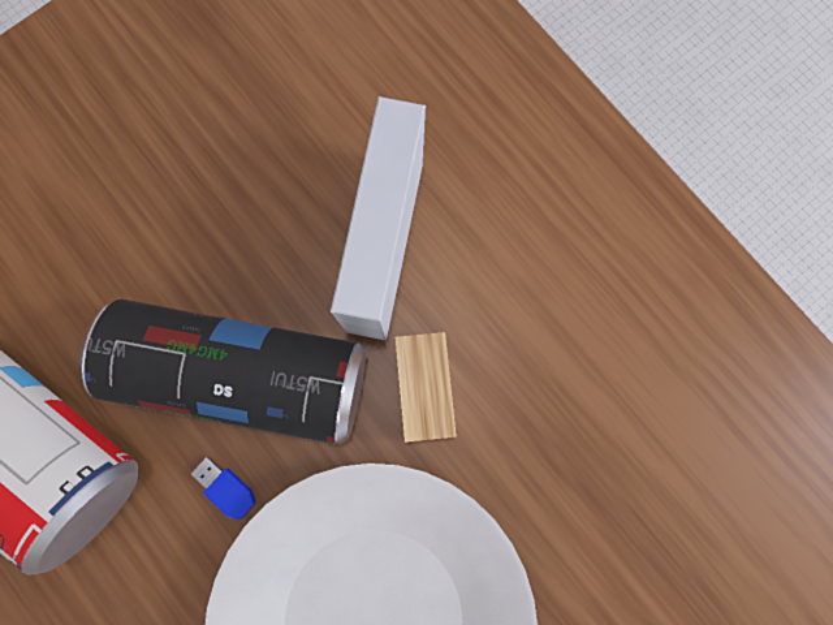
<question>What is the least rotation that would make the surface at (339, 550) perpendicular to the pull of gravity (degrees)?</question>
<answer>0 deg</answer>
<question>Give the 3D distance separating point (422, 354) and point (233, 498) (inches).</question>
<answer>5.0 inches</answer>
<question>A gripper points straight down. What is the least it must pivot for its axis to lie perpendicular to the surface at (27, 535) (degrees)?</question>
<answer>14 deg</answer>
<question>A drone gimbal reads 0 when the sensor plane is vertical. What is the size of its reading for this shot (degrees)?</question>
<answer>81 deg</answer>
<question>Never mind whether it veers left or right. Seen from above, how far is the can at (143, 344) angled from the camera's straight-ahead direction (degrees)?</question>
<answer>84 deg</answer>
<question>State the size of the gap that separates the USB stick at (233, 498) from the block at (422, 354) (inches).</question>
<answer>3.4 inches</answer>
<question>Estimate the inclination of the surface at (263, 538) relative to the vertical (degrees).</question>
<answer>60 deg</answer>
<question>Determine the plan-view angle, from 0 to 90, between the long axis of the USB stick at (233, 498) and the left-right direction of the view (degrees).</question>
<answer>41 deg</answer>
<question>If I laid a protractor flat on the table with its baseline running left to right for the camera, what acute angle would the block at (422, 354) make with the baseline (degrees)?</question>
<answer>84 deg</answer>
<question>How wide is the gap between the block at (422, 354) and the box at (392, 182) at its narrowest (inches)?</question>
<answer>0.2 inches</answer>
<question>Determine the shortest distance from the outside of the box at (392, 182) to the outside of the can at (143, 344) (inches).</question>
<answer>0.3 inches</answer>
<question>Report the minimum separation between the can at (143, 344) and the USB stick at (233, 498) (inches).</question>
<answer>1.0 inches</answer>
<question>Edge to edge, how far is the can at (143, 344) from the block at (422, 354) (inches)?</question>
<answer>0.6 inches</answer>
